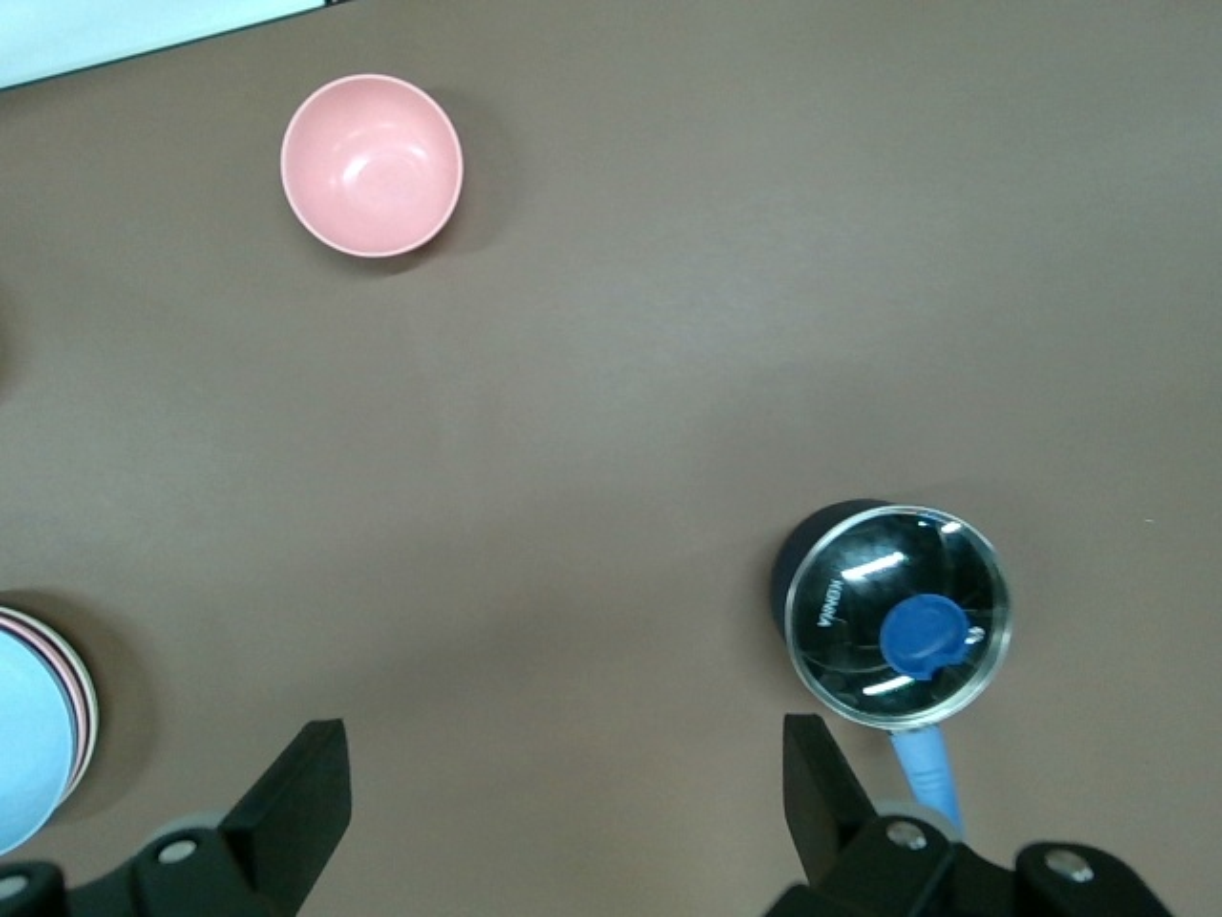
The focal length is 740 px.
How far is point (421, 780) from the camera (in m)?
0.644
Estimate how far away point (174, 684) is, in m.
0.636
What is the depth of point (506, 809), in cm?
64.8
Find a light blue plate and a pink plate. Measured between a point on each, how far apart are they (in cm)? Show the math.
Light blue plate: at (35, 707), depth ≈ 58.9 cm
Pink plate: at (371, 153), depth ≈ 59.0 cm
Offset in the image plane ≈ 52.1 cm
Depth offset = 59.0 − 58.9 = 0.1 cm
Total distance = √(offset in the image plane² + depth offset²) = √(52.1² + 0.1²) = 52.1 cm
